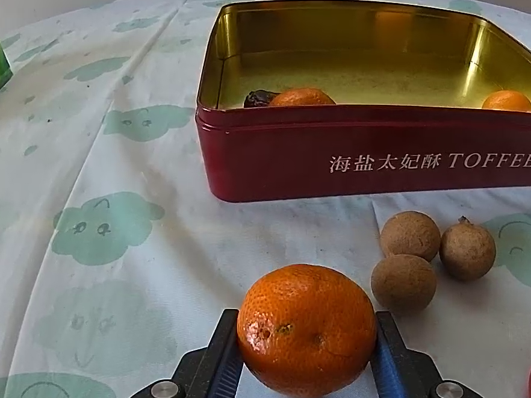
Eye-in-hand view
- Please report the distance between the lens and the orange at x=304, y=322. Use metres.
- about 0.095 metres
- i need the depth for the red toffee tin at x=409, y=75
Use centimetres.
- about 27.9 centimetres
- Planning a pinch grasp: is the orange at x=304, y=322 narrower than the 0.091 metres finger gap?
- yep
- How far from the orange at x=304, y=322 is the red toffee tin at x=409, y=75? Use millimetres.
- about 250 millimetres
